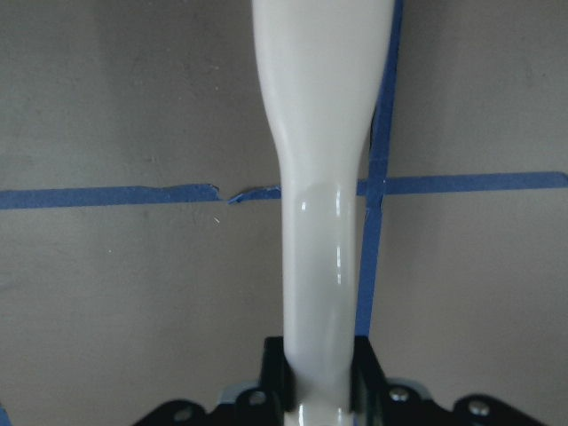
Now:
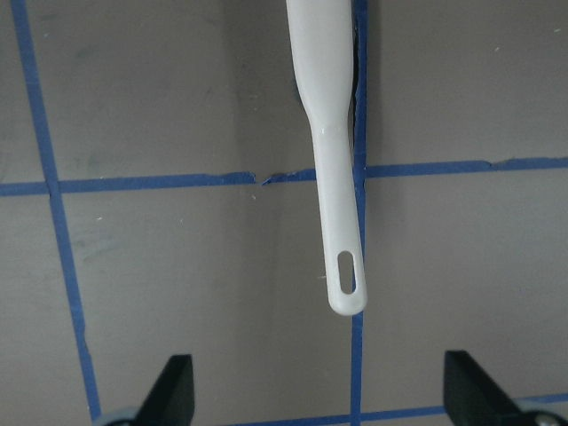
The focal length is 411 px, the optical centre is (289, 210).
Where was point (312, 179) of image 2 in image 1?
hidden
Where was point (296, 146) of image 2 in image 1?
hidden
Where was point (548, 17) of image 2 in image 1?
out of view
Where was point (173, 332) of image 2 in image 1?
[112, 385]
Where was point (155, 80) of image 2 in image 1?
[45, 36]
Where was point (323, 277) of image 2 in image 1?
hidden
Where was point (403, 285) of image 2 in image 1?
[422, 330]
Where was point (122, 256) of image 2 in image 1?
[27, 297]
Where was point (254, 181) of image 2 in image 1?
[217, 198]
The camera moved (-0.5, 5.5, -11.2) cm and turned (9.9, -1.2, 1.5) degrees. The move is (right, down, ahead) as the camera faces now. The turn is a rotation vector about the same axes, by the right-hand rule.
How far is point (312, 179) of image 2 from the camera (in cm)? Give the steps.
In image 1: hidden, so can't triangulate
Estimated depth ≈ 32.9 cm
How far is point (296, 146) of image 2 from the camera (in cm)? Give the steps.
In image 1: hidden, so can't triangulate
Estimated depth ≈ 32.1 cm
